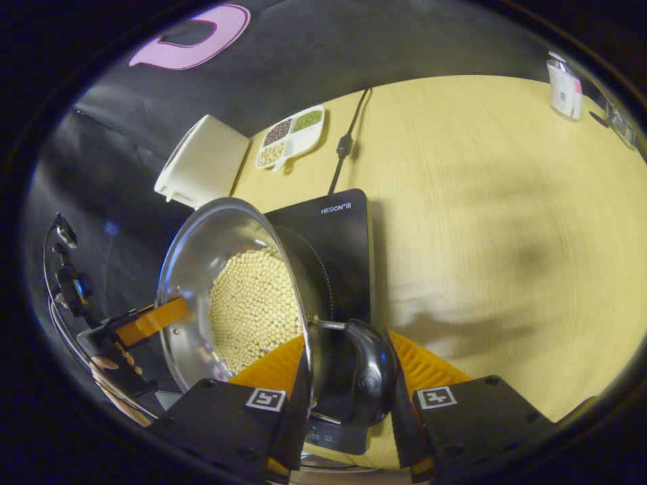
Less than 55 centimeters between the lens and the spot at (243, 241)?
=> Yep
